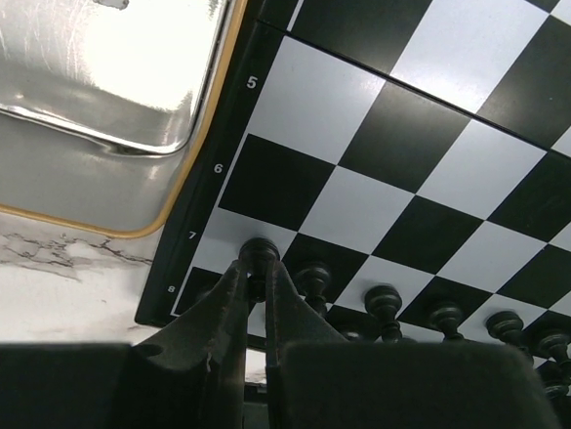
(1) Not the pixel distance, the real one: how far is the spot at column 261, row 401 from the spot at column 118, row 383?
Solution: Approx. 25.0 centimetres.
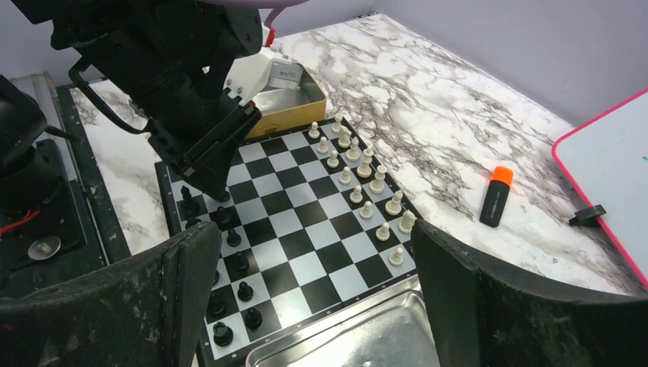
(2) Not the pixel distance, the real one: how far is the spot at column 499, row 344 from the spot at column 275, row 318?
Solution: Approx. 27.6 centimetres.
